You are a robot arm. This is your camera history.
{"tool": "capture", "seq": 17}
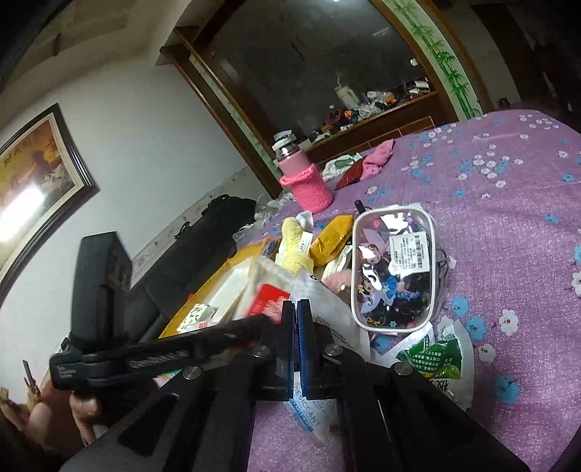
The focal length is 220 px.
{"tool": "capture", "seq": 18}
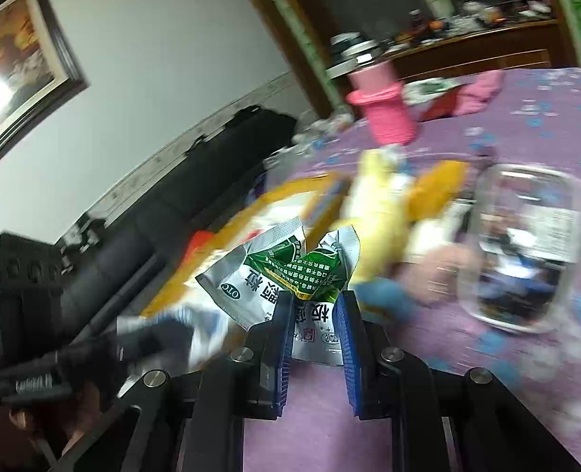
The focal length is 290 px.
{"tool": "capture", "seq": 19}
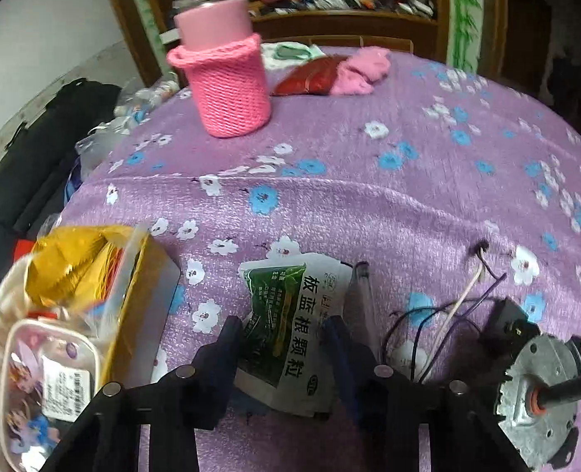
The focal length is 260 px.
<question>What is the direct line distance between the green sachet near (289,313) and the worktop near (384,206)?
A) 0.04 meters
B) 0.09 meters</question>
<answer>B</answer>
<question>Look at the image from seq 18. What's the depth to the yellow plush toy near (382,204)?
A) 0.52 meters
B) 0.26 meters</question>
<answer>B</answer>
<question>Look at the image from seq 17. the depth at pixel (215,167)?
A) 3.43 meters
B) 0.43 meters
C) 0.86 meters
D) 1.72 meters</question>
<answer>D</answer>
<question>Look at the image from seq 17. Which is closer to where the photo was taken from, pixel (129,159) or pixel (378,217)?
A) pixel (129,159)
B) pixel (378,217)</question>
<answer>B</answer>
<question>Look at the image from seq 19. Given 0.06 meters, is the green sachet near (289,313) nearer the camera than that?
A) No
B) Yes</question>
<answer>A</answer>
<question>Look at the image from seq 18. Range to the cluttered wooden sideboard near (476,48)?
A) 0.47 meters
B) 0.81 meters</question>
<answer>B</answer>
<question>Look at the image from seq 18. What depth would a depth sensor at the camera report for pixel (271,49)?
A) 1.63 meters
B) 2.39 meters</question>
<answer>A</answer>
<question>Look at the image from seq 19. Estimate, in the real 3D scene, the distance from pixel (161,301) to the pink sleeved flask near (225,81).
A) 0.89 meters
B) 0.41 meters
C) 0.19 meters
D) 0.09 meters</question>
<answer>C</answer>
